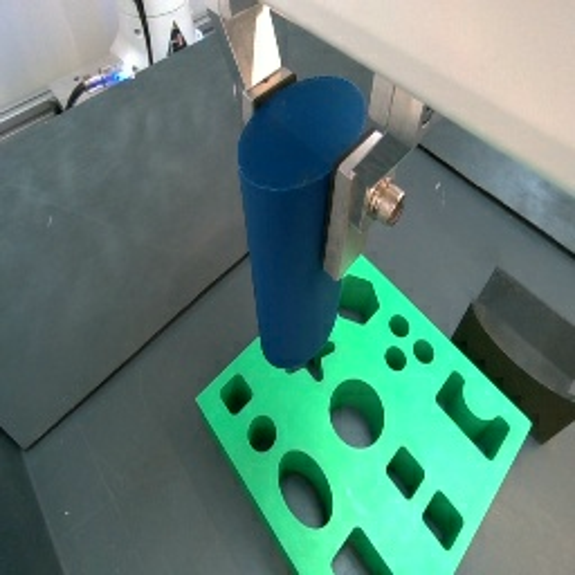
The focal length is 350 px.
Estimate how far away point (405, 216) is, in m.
0.526
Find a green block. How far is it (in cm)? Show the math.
Position in the image: (371, 461)
Opposite edges: (275, 535), (459, 351)
Apparent span = √((459 − 275)² + (535 − 351)²) = 260 px
Actual span ≈ 22.8 cm
Depth = focal length × actual span / apparent span = 350 × 22.8 / 260 = 30.7 cm
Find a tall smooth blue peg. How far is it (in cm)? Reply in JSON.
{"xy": [293, 225], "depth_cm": 12.3}
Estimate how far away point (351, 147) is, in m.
0.120
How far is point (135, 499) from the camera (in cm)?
34.5
